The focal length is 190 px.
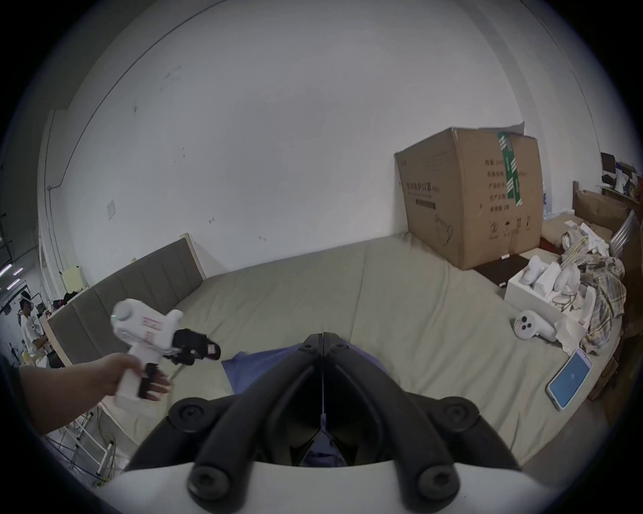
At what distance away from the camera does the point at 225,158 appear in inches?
40.70

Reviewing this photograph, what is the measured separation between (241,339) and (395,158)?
1.194 meters

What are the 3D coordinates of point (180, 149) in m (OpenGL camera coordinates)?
(-1.039, 0.797, -0.999)

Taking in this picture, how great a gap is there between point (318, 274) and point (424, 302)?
486 mm

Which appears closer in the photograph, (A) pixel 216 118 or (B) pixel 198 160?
(A) pixel 216 118

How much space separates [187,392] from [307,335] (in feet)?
1.261

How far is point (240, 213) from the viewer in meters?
1.161

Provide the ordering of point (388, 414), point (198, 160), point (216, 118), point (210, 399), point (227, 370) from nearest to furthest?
1. point (388, 414)
2. point (210, 399)
3. point (227, 370)
4. point (216, 118)
5. point (198, 160)

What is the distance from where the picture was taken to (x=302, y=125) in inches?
37.53

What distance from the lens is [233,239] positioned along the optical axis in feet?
4.015

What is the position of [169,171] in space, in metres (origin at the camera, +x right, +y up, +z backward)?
(-1.170, 0.661, -1.055)

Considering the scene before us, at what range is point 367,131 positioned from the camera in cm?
94.3

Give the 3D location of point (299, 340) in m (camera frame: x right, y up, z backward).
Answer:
(-0.058, -0.225, -0.479)

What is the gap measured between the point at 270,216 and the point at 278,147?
0.438 meters

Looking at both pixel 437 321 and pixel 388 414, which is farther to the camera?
pixel 437 321

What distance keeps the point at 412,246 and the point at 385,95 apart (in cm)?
94.1

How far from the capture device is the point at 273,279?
931 mm

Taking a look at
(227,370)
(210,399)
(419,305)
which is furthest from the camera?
(419,305)

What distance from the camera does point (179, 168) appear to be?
104.9 cm

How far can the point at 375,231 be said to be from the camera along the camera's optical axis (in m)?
1.158

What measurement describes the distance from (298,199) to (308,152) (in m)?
0.294

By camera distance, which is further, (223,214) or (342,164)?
(223,214)

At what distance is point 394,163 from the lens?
3.285 feet
